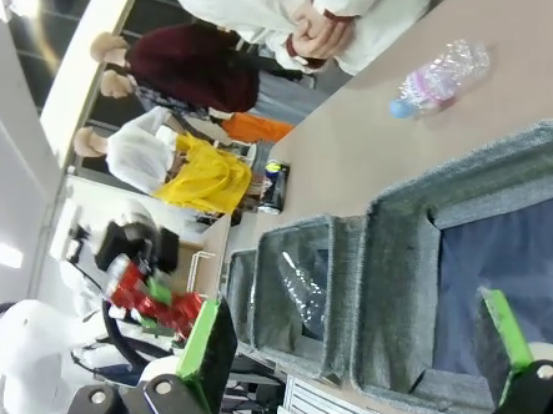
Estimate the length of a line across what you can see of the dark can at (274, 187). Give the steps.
Physical span ≈ 13.2 cm
Endpoints: (269, 213), (279, 162)
Apparent span = √((279 − 269)² + (213 − 162)²) = 52 px
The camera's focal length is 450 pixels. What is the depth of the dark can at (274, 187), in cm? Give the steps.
Distance = focal length × physical span / apparent span = 450 × 13.2 / 52 = 114.2 cm
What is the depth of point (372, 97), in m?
0.791
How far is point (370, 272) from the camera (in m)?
0.505
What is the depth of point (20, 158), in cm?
353.7
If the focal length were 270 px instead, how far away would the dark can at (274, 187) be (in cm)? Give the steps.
Distance = focal length × physical span / apparent span = 270 × 13.2 / 52 = 68.5 cm
